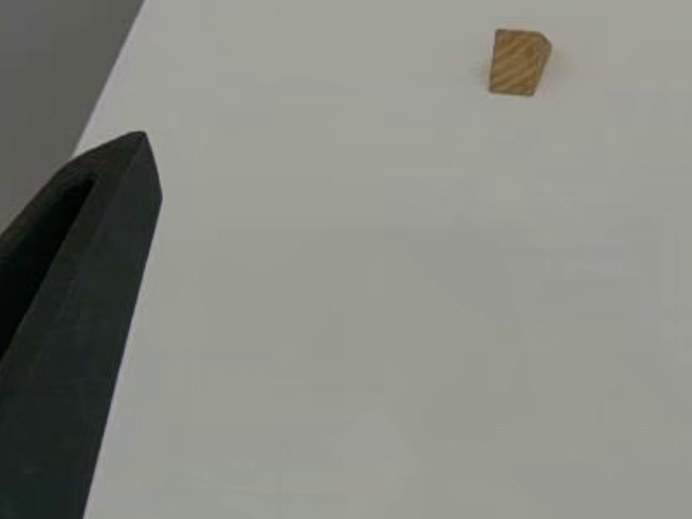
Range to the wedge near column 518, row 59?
Depth: 22.8 in.
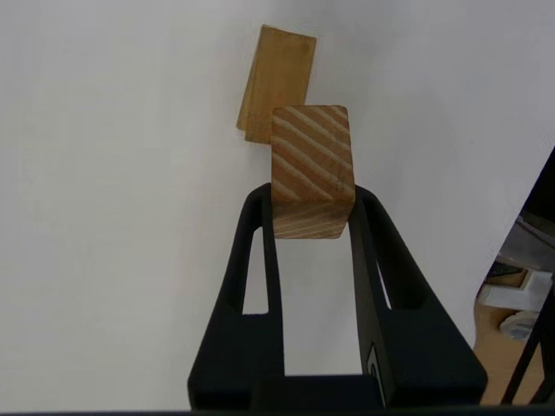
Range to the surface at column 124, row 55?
Depth: 9.2 in.
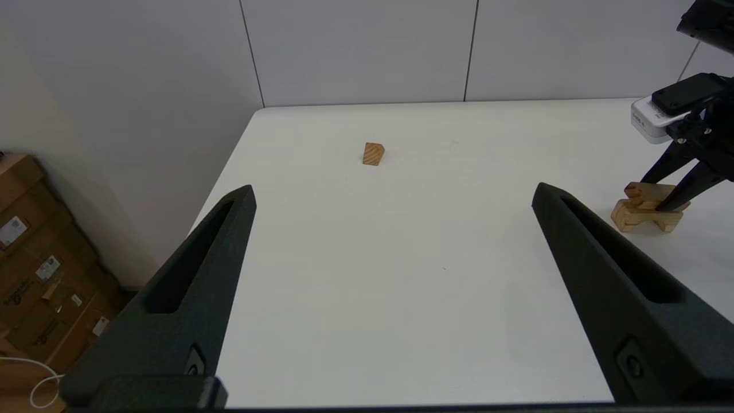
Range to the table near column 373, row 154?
Depth: 22.5 in.
